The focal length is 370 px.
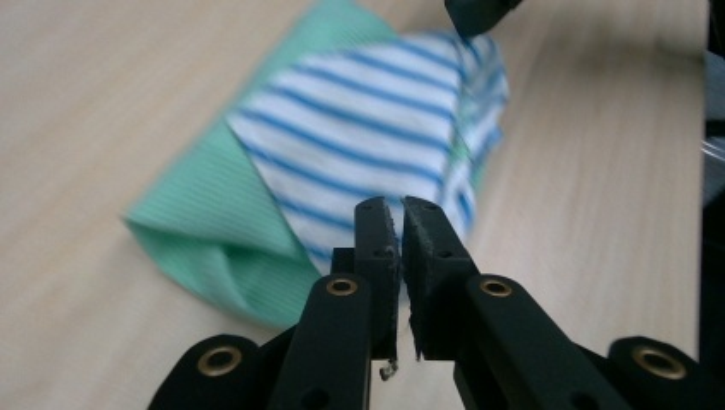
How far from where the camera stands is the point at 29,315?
0.464 feet

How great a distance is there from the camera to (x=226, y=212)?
0.459 ft

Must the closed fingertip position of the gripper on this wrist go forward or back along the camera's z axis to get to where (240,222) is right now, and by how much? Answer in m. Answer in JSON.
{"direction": "forward", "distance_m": 0.026}

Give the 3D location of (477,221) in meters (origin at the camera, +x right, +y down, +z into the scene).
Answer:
(0.057, 0.008, 0.185)

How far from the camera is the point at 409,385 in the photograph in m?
0.148

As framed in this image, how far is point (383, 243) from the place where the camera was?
0.266ft

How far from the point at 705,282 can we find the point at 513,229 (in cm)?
11.4

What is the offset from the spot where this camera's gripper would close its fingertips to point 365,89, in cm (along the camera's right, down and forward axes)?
(-0.9, -5.1, 2.6)

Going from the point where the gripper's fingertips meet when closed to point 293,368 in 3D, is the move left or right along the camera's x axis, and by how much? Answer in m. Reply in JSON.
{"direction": "left", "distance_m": 0.019}

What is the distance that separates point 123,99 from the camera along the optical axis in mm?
190

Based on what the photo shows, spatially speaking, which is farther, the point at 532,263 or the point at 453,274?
the point at 532,263

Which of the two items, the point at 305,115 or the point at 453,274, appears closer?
the point at 453,274

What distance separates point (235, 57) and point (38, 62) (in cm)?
10.0

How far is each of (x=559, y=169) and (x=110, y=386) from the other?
0.232 metres

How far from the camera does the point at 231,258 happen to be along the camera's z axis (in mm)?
147

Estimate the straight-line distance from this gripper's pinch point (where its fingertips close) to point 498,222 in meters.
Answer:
0.094

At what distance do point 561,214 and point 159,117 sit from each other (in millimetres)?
214

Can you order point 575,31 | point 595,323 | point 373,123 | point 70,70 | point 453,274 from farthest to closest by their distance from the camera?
point 575,31, point 70,70, point 595,323, point 373,123, point 453,274

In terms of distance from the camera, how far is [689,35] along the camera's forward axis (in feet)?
0.922

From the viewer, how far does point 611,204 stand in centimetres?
20.1

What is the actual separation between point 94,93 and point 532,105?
246 mm

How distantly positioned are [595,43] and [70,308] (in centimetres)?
34.2

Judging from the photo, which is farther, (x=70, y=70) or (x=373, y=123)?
(x=70, y=70)

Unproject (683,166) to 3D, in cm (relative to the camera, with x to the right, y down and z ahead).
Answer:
(19.2, -2.3, 22.1)

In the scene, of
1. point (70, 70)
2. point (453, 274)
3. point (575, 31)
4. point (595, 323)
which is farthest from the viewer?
point (575, 31)

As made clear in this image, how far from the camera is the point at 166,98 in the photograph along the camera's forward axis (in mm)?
194

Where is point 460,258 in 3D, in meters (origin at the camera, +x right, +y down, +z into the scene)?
(0.019, 0.011, 0.073)
